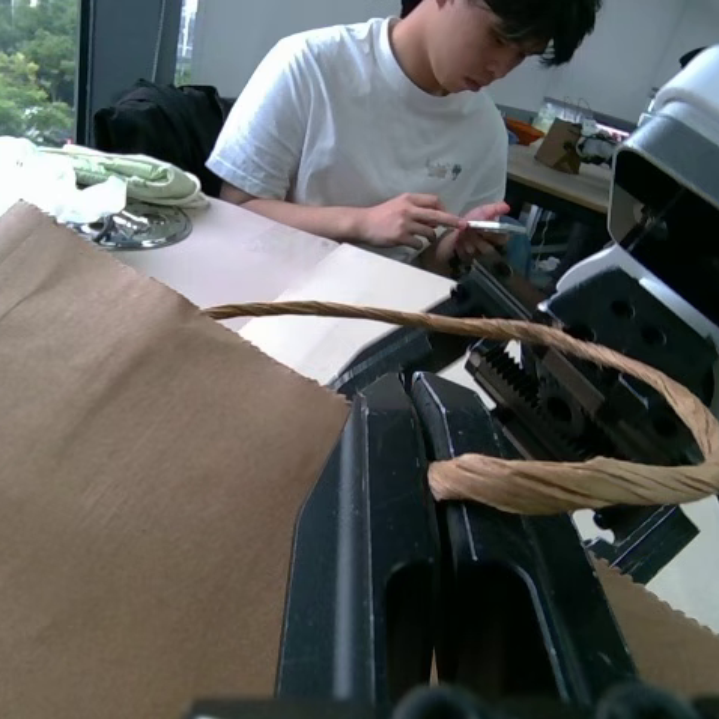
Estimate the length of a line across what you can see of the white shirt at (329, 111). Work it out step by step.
Actual span: about 41.2 cm
Opposite edges: (235, 105), (501, 122)
Apparent span = sqrt((501 - 235)^2 + (122 - 105)^2) = 267 px
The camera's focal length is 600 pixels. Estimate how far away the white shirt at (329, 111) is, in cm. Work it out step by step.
Distance = focal length * actual span / apparent span = 600 * 41.2 / 267 = 92.6 cm
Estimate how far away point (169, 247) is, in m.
0.60
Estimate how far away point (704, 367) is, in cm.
13.2
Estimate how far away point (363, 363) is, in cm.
15.6
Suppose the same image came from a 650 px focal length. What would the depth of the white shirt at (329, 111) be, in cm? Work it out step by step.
Distance = focal length * actual span / apparent span = 650 * 41.2 / 267 = 100.3 cm
